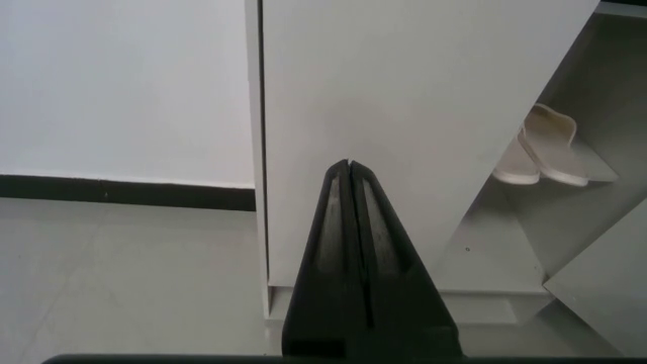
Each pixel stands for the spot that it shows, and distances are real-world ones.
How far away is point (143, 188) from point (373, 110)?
66.7 cm

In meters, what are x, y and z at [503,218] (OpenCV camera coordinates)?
(0.388, 0.072, 0.695)

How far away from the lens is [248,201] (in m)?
0.803

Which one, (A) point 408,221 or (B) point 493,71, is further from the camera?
(A) point 408,221

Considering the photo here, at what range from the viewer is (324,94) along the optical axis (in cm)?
28.6

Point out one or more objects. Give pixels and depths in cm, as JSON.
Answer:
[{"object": "white slippers", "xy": [547, 161], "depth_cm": 45.9}]

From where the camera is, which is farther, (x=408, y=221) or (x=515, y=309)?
(x=515, y=309)

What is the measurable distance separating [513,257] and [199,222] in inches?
26.89

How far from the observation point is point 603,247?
19.03 inches

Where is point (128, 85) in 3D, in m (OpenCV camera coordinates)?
(-0.351, -0.182, 0.598)

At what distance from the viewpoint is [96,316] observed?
0.625m

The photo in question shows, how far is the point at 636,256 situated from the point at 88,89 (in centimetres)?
92.2

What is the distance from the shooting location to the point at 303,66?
0.872 ft

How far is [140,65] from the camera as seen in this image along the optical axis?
0.571m

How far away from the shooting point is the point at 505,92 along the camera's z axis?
29.5 cm

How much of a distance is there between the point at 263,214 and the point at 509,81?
28.5 cm

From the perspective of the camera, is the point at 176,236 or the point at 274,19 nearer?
the point at 274,19

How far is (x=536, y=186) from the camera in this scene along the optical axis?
2.134 ft
